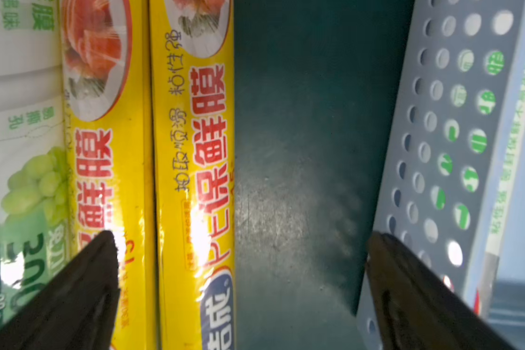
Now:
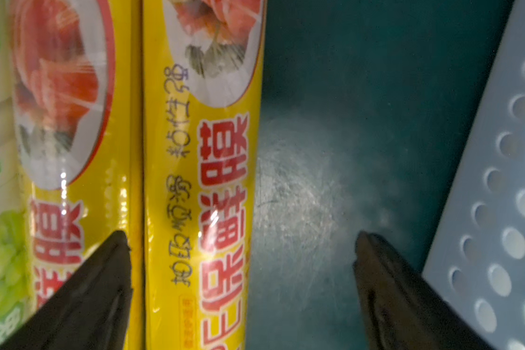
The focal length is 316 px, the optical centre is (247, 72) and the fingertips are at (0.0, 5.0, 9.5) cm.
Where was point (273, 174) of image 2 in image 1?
[252, 127]
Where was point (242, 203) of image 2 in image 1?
[224, 131]
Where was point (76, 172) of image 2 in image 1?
[107, 108]
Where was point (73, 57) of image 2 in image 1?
[105, 28]
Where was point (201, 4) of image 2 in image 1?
out of view
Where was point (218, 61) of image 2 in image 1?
[200, 26]
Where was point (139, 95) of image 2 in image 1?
[148, 53]
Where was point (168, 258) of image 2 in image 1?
[172, 171]
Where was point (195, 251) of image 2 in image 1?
[191, 163]
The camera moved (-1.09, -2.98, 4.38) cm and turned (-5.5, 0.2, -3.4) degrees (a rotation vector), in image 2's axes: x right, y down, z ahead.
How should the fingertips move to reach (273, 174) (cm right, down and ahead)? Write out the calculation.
Match in image 1: (252, 127)
Lens distortion: small
Corrected for the turn = (252, 127) rotated by (5.5, -0.2, 3.4) degrees = (249, 96)
Parallax in y = 96 − 174 = -78 px
Pixels from centre = 96 − 72 = 24 px
Depth = (focal length × move down − pixels from centre × move ahead) ÷ parallax = (316 × (-2.98) − 24 × 4.38) ÷ (-78) = (-941.68 − 105.12) ÷ (-78) = -1046.8 ÷ (-78) = 13.4 cm
Right of the camera ≈ 1.1 cm
Down from the camera ≈ 4.1 cm
From the fingertips = (right, down, depth) − fingertips = (1.1, 4.1, 13.4) − (0.0, 5.0, 9.5) = (1.1, -0.9, 3.9) cm
Between the fingers? no
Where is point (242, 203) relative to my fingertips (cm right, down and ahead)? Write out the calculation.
Match in image 1: (224, 131)
Lens distortion: small
Corrected for the turn = (224, 131) rotated by (5.5, -0.2, 3.4) degrees = (221, 99)
Parallax in y = 99 − 203 = -104 px
Pixels from centre = 99 − 72 = 27 px
Depth = (focal length × move down − pixels from centre × move ahead) ÷ parallax = (316 × (-2.98) − 27 × 4.38) ÷ (-104) = (-941.68 − 118.26) ÷ (-104) = -1059.94 ÷ (-104) = 10.2 cm
Right of the camera ≈ -0.2 cm
Down from the camera ≈ 4.0 cm
From the fingertips = (right, down, depth) − fingertips = (-0.2, 4.0, 10.2) − (0.0, 5.0, 9.5) = (-0.2, -1.0, 0.7) cm
Between the fingers? maybe
